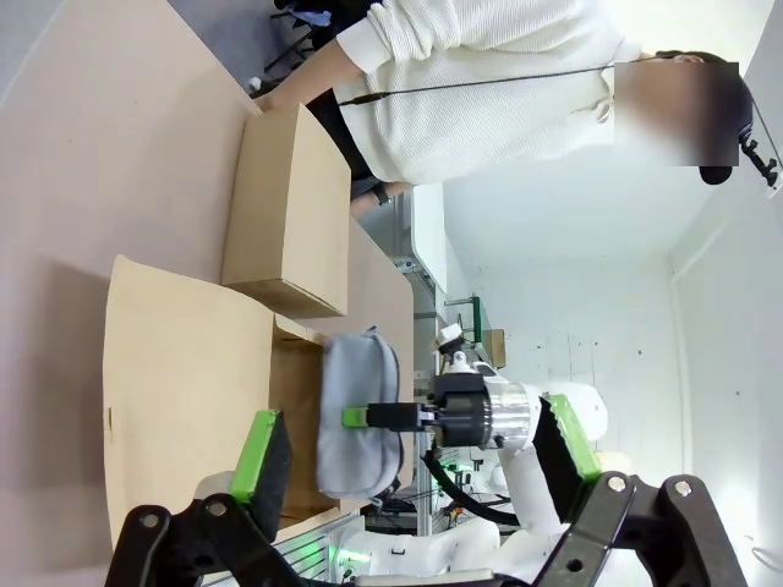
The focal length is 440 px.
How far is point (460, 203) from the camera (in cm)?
328.9
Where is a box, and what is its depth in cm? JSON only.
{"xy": [286, 239], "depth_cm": 47.3}
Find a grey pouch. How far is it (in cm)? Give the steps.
Position in the image: (360, 459)
Edge pixels: (359, 334), (359, 498)
Apparent size = 498 - 334 = 164 px
True size ≈ 19.8 cm
Depth = focal length * true size / apparent size = 440 * 19.8 / 164 = 53.1 cm
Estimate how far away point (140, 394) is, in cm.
27.1
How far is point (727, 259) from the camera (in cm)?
281.8
